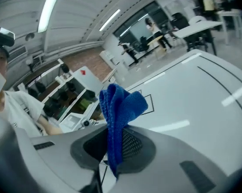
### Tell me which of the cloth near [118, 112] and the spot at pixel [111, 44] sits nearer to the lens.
The cloth near [118, 112]

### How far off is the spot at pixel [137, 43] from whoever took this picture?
339.0 cm

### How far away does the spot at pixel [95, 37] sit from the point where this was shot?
279.3 cm

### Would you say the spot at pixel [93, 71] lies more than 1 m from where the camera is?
Yes

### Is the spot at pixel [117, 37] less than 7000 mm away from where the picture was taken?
Yes

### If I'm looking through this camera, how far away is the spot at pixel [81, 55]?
231.4 cm

